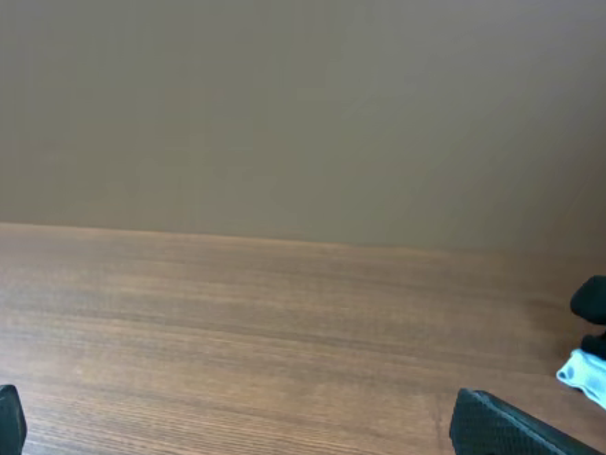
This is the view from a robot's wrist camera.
the cloth at pixel [584, 373] offset left or right (centimeters; count left as positive)	-27
range to the cloth at pixel [584, 373] (centimeters)	36
